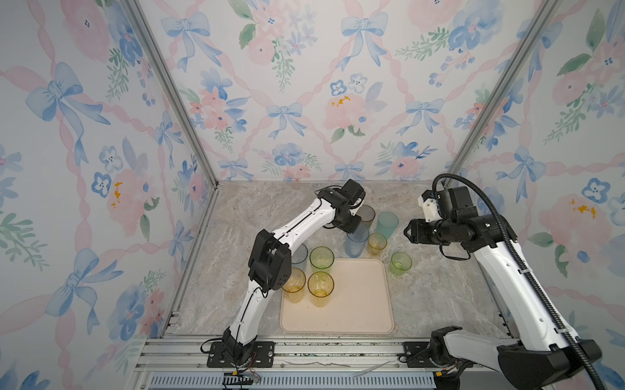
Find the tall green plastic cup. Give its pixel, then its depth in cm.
(324, 256), 80.8 cm
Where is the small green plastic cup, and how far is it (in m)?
(400, 262), 0.951 m
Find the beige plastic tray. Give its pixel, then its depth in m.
(361, 302), 0.868 m
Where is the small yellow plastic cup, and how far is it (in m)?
(377, 241), 1.002 m
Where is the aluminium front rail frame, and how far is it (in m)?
(315, 363), 0.744 m
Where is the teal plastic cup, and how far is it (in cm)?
(387, 221), 97.0 cm
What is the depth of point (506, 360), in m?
0.441
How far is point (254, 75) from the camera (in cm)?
89.2
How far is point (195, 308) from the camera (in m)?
0.849
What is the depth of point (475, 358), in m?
0.556
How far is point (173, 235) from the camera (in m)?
0.931
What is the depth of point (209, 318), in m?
0.826
